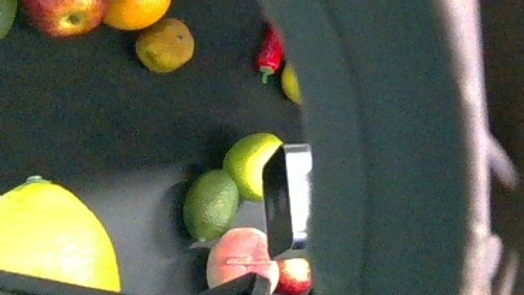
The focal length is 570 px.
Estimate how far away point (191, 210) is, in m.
0.58
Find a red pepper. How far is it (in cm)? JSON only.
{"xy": [269, 58], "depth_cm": 76.8}
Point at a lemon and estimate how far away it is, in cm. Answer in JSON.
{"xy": [251, 152], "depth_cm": 62.1}
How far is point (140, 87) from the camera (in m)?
0.60
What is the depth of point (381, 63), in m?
0.05
